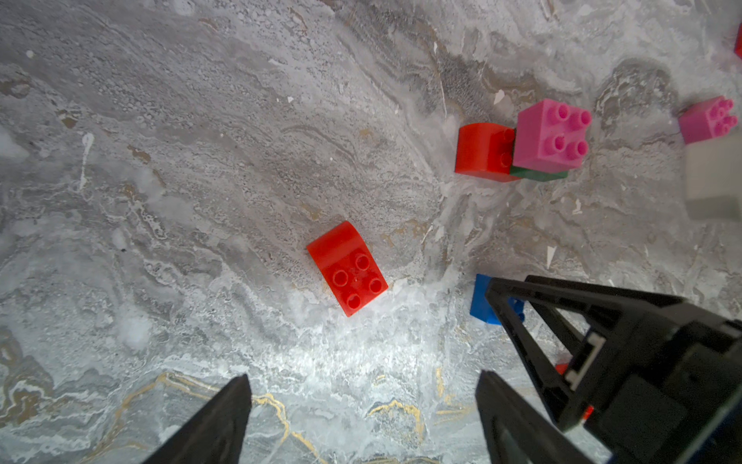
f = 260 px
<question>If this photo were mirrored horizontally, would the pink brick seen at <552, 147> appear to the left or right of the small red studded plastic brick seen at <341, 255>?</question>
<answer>left</answer>
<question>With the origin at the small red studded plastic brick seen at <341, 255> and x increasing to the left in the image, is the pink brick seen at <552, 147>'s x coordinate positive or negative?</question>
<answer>negative</answer>
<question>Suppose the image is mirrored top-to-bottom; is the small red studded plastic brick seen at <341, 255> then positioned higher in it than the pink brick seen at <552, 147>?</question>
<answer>yes</answer>
